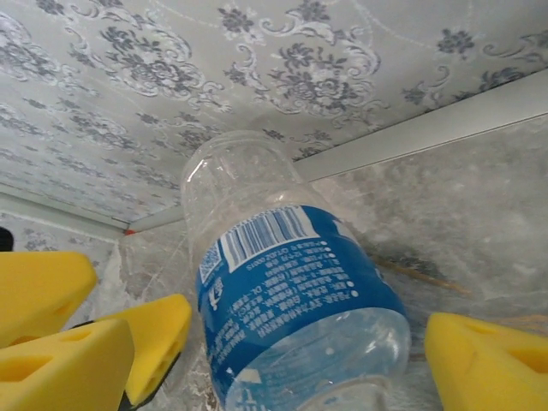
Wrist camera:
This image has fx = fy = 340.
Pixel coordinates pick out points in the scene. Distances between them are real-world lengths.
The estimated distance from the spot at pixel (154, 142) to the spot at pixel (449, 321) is 23.8 cm.
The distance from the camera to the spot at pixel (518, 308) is 9.5 cm.
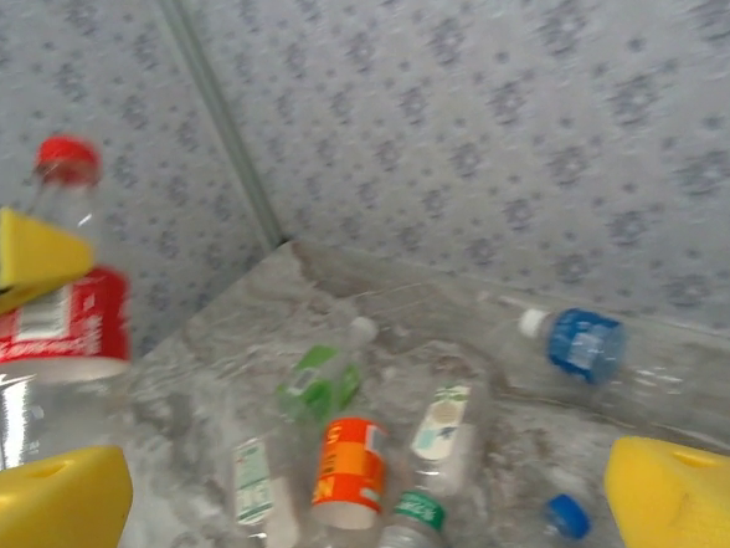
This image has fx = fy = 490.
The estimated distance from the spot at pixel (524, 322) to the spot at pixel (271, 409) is 29.8 cm.
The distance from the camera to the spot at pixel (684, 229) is 45.0 cm.
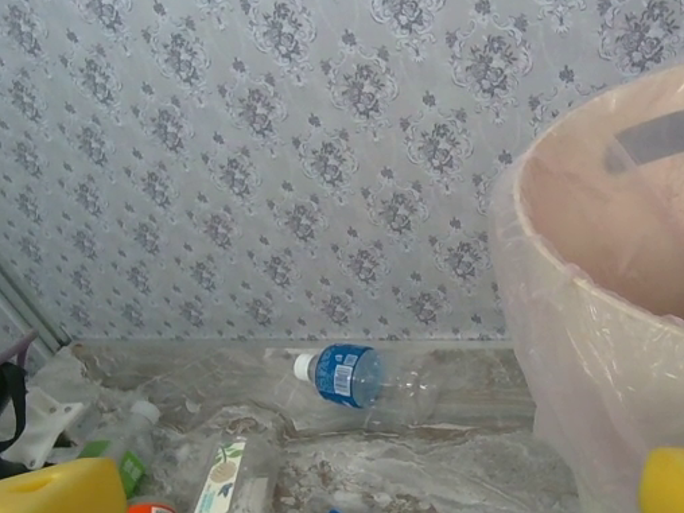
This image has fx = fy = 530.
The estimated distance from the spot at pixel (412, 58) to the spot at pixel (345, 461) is 37.9 cm.
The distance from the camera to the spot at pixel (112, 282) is 78.3 cm.
